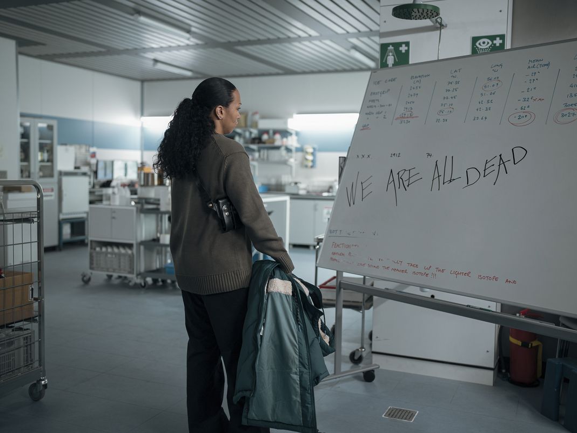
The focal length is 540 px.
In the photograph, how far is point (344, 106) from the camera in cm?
916

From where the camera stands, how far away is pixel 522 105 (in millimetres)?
2249

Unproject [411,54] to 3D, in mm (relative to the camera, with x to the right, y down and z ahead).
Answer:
(760, -997, 3294)

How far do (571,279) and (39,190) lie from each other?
245 centimetres

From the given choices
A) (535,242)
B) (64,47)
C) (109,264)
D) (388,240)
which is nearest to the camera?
(535,242)

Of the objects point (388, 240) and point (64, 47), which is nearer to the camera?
point (388, 240)

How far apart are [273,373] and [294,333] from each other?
169 millimetres

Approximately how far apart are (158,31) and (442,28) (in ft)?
15.0

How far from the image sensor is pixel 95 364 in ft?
11.3

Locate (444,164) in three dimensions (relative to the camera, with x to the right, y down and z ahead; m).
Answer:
(0.71, -0.24, 2.43)

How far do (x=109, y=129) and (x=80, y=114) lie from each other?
2.42 ft

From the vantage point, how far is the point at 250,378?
204cm

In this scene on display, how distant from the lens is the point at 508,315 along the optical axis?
88.1 inches

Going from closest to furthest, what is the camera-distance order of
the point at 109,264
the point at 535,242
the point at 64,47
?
the point at 535,242
the point at 109,264
the point at 64,47

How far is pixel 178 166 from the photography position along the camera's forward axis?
6.79 feet

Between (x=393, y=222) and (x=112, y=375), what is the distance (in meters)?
1.96

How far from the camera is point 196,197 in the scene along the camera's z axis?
210 cm

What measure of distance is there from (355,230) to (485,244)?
0.66 m

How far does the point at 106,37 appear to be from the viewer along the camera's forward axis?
7.19 m

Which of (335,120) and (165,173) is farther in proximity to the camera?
(335,120)

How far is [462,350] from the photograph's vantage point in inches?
129

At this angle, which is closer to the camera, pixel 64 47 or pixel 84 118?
pixel 64 47

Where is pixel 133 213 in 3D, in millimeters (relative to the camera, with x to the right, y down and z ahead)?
(-1634, -28, 5634)
